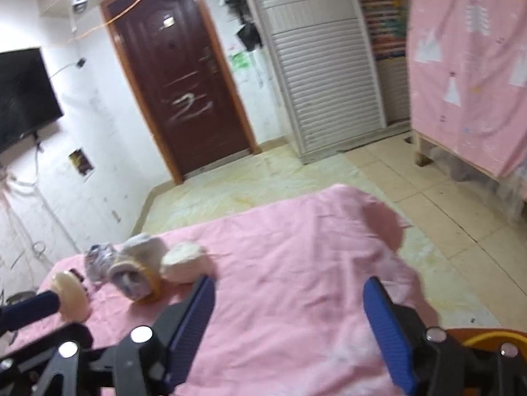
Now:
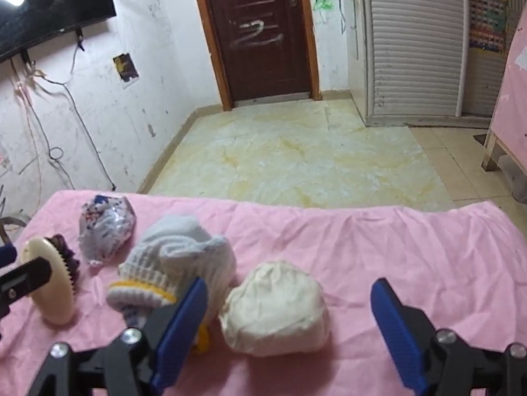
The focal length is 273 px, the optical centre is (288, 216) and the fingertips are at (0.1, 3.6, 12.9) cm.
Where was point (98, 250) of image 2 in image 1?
[99, 274]
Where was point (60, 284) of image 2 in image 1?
[79, 295]
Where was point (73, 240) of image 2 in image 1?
[82, 272]
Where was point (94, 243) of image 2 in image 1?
[96, 271]
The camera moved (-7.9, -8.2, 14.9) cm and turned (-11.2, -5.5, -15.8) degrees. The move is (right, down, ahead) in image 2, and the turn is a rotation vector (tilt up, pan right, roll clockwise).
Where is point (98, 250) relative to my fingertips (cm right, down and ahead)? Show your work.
In image 1: (99, 274)
Lens distortion: large, but it has little effect on this depth
Corrected for the turn = (99, 274) rotated by (11.2, 5.5, 15.8) degrees = (135, 172)
Shift in y = 172 - 250 = -78 px
Pixels from centre = 172 - 216 = -44 px
Depth = (focal length × move down - pixels from centre × move ahead) / shift = (273 × (-8.2) - (-44) × 14.9) / (-78) = (-2238.6 - (-655.6)) / (-78) = -1583 / (-78) = 20.3 cm
Right of the camera ≈ -17.4 cm
Down from the camera ≈ 3.1 cm
From the fingertips = (right, down, depth) - fingertips = (-17.4, 3.1, 20.3) - (0.1, 3.6, 12.9) = (-17.5, -0.5, 7.4) cm
Between the fingers? no
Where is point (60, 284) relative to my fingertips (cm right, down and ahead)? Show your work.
In image 1: (79, 295)
Lens distortion: too large to triangulate
Depth by eye ≈ 15.0 cm
Right of the camera ≈ -17.6 cm
Down from the camera ≈ 5.3 cm
From the fingertips = (right, down, depth) - fingertips = (-17.6, 5.3, 15.0) - (0.1, 3.6, 12.9) = (-17.7, 1.7, 2.1) cm
Between the fingers? no
